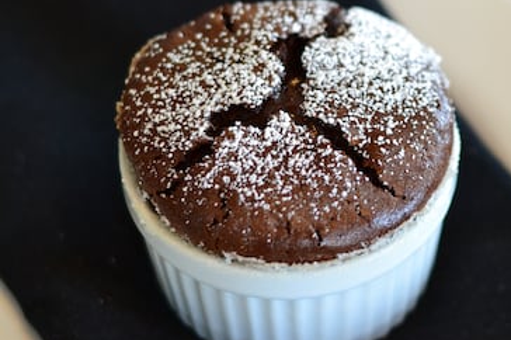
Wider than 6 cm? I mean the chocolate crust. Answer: Yes.
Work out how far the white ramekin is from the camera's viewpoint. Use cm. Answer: 35.3
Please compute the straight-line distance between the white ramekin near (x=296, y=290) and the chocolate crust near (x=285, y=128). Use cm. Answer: 4.0
